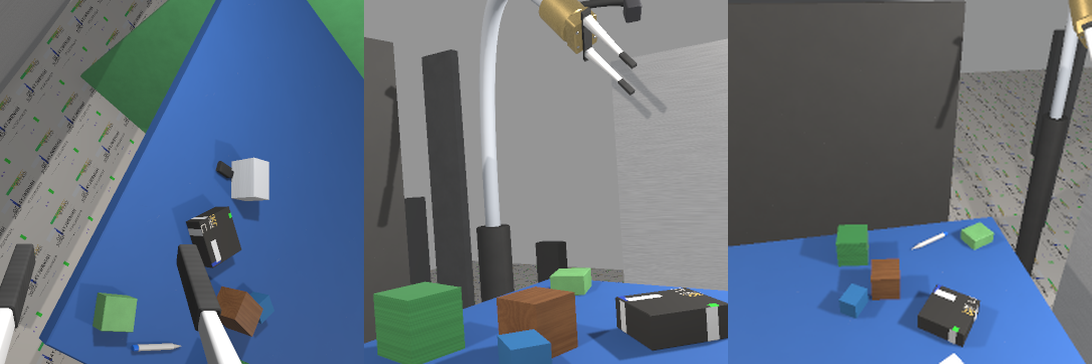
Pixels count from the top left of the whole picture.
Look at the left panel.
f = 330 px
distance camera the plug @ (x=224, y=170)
63.7 cm
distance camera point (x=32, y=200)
124.8 cm
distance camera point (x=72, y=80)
142.2 cm
